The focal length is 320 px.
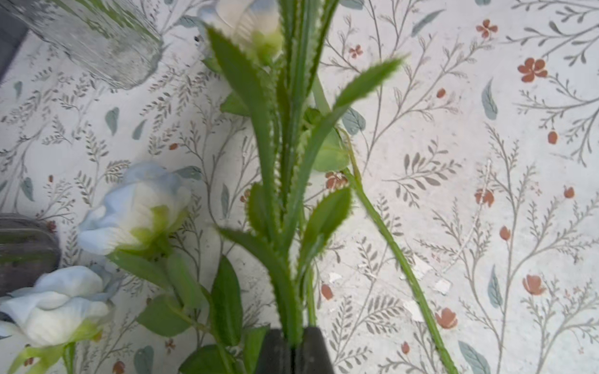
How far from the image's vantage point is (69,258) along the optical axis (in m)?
0.309

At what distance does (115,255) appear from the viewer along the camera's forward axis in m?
0.249

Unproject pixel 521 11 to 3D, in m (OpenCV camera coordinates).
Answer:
(0.173, -0.130, 0.250)

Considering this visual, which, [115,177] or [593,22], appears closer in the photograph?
[593,22]

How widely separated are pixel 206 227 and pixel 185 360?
0.314ft

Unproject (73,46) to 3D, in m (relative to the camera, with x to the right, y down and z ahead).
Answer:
(-0.202, -0.118, 0.273)

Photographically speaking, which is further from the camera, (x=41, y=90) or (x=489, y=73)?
(x=41, y=90)

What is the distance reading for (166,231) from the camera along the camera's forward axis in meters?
0.269

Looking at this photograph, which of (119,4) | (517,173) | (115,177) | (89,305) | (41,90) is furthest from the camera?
(41,90)

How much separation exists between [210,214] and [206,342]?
9.3 cm

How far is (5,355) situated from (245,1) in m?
0.372

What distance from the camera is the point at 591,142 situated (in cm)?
22.0

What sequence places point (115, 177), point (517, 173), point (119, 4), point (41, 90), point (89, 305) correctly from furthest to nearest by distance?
point (41, 90), point (115, 177), point (119, 4), point (89, 305), point (517, 173)

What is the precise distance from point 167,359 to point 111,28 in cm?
27.2

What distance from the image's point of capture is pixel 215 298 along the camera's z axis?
0.262 m

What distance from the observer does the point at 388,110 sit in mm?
260

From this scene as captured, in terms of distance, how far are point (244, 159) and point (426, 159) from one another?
0.487ft

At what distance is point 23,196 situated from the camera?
1.119ft

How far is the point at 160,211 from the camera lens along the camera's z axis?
254mm

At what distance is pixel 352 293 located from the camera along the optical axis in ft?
0.784

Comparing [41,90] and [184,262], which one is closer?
[184,262]

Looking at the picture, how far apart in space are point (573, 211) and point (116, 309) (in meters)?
0.352

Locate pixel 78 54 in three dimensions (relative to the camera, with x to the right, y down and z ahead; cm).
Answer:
(-20.4, -11.4, 28.2)
